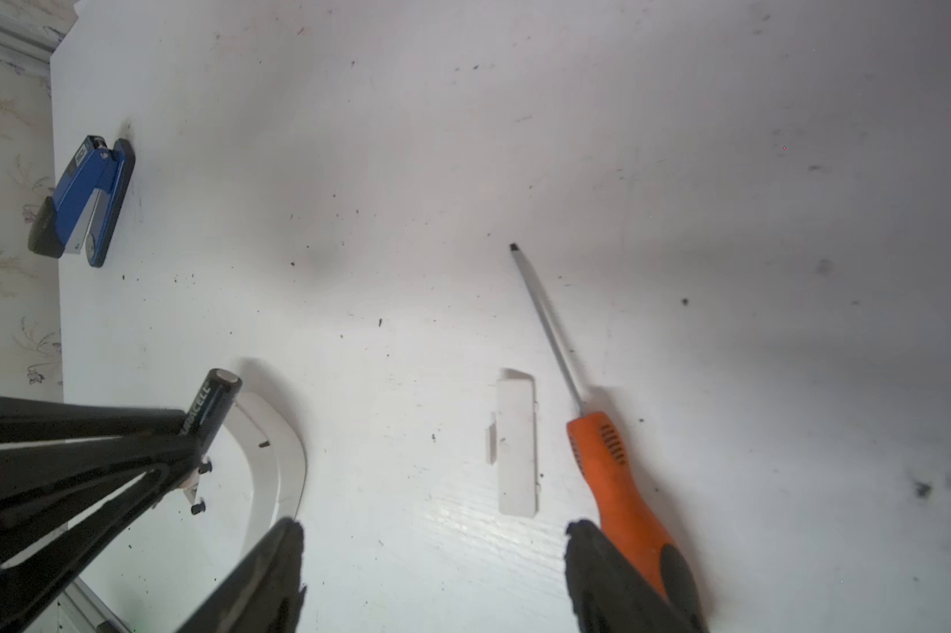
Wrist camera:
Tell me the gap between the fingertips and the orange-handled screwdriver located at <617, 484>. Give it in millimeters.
79 mm
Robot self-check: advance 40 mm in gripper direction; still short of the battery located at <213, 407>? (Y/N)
Y
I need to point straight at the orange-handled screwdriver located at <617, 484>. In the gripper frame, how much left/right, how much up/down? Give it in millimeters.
67 mm to the right / 22 mm down
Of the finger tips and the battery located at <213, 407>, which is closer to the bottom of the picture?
the finger tips
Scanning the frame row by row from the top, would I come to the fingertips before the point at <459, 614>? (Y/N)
Y
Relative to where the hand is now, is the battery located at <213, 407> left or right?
left
